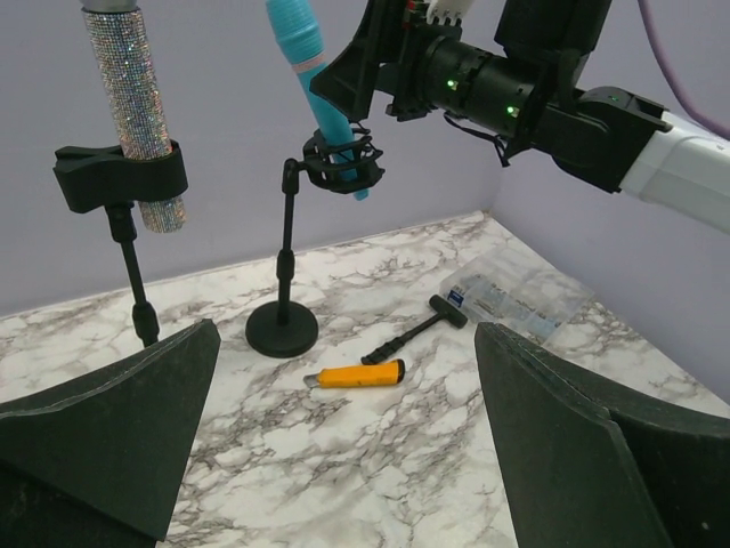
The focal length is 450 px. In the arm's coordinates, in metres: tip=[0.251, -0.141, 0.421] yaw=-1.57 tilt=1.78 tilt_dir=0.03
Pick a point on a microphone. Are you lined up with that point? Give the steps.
Microphone: pixel (115, 23)
Where the gripper would land, going straight down: below the image
Gap right in the image ≈ -0.180 m
Gap up in the image ≈ 0.253 m
Image right, in the arm's axes = (cos(yaw), sin(yaw)) = (cos(-1.57), sin(-1.57)) = (0.001, -1.000)
Image up, in the arm's axes = (-sin(yaw), cos(yaw)) = (1.000, 0.001)
Move = gap right · image right + gap up · image up = -0.180 · (0.001, -1.000) + 0.253 · (1.000, 0.001) = (0.253, 0.180) m
Target = tip + move = (0.251, -0.141) + (0.253, 0.180) = (0.504, 0.039) m
Distance to move = √(0.253² + 0.180²) = 0.310 m
Lined up (within 0.02 m)? 0.310 ≥ 0.02, so no
